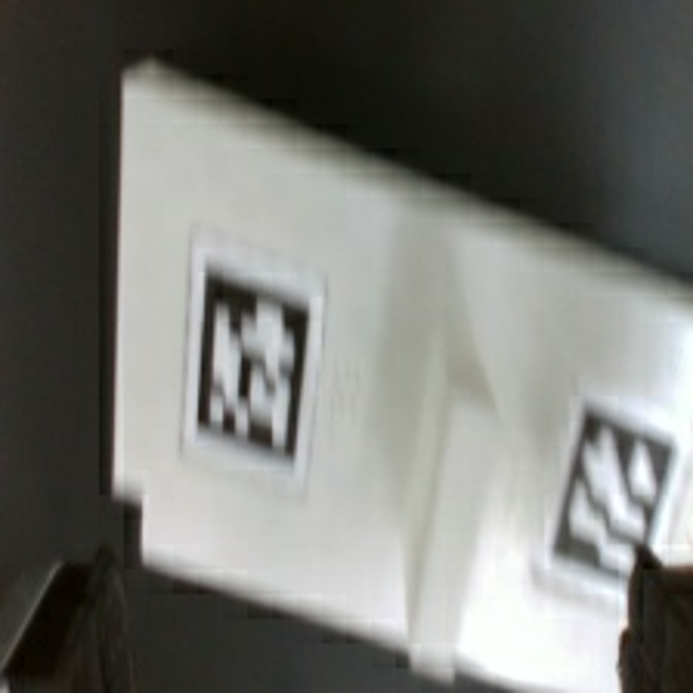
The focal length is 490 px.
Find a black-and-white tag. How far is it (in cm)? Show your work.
Location: (255, 317)
Endpoints: (189, 351), (315, 360)
Span in the image = √((315 − 189)² + (360 − 351)²) = 126 px
True span ≈ 2.4 cm
Depth = focal length × true span ÷ span in the image = 490 × 2.4 ÷ 126 = 9.3 cm
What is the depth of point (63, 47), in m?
0.09
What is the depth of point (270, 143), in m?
0.09
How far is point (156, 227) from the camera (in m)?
0.09
